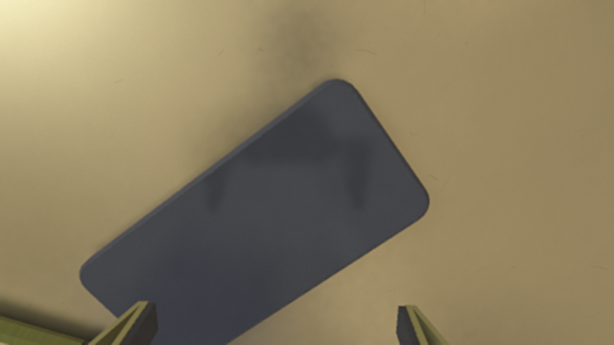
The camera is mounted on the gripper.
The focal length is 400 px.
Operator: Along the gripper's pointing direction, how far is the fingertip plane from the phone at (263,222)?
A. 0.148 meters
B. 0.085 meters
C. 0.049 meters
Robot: C.
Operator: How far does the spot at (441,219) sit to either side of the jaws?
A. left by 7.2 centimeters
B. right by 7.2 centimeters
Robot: B.
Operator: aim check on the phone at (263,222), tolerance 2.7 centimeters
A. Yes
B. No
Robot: A.
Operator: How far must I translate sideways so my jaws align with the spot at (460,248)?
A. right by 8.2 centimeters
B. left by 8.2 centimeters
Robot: A.
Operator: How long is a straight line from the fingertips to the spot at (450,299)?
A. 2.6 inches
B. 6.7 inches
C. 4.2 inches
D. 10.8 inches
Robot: C.
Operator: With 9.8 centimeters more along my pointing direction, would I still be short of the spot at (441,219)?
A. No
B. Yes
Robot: A.
